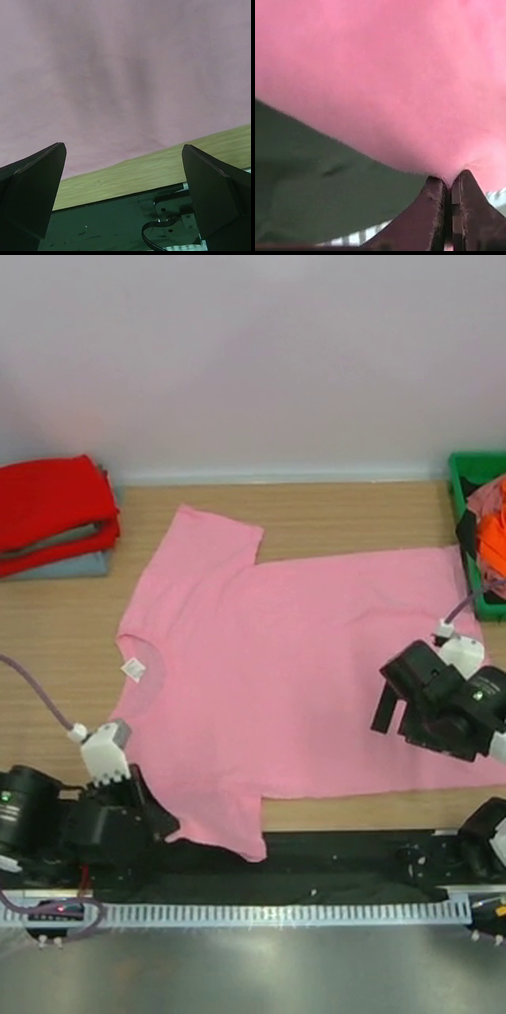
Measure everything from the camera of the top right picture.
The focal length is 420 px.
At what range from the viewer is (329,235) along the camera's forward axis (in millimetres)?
254

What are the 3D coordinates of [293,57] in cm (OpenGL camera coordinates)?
(-3.8, 3.1, -20.2)

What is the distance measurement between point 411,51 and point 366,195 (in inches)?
3.61

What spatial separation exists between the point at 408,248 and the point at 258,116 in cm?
15.2

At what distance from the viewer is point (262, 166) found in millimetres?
226

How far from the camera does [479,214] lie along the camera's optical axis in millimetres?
101

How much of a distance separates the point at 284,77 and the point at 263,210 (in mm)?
75

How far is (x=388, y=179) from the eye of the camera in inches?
10.15

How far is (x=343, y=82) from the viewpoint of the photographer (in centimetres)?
20.9

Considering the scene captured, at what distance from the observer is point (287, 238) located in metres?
0.243

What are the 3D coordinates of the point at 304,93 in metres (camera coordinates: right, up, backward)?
(-0.034, 0.015, -0.207)

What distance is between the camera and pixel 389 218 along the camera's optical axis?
0.878ft

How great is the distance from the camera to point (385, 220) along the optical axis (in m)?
0.267

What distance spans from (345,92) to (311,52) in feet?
0.078

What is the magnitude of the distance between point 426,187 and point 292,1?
0.374 feet

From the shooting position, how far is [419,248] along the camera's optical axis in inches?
3.23

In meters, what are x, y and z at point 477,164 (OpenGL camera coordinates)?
(0.040, -0.016, -0.168)
